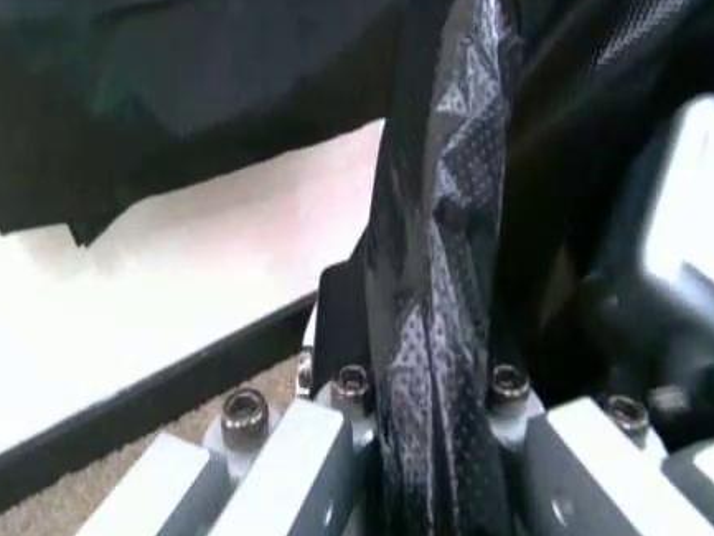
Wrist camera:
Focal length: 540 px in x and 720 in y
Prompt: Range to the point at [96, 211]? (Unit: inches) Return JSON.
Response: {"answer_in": 15.1}

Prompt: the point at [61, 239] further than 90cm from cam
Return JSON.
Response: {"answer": false}

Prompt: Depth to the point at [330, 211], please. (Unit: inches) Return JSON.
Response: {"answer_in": 21.7}

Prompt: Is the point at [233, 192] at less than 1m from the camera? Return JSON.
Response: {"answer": true}

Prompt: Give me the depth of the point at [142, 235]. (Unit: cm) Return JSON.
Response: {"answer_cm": 46.4}

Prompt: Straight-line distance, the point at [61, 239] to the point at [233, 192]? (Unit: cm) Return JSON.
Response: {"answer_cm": 14.5}

